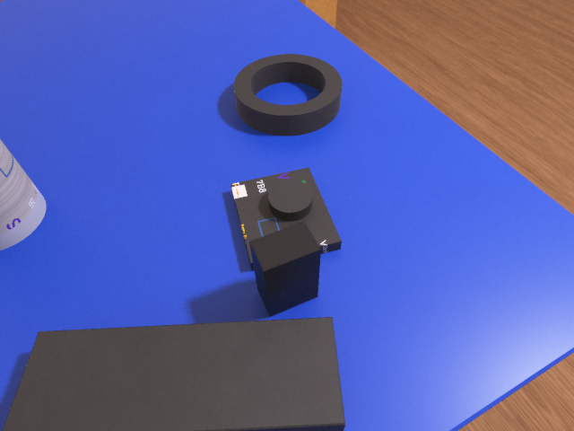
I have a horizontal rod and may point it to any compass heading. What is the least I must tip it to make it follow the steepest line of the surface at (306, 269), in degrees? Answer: 90
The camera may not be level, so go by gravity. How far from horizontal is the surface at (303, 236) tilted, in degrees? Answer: 0
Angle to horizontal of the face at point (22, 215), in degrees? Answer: 90
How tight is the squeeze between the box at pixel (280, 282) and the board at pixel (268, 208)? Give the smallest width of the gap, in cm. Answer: 1.1
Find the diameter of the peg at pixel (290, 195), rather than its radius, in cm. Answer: 3.4
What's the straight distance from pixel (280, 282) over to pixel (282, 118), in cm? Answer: 18.4
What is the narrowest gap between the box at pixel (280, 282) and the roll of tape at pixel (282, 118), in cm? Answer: 15.1
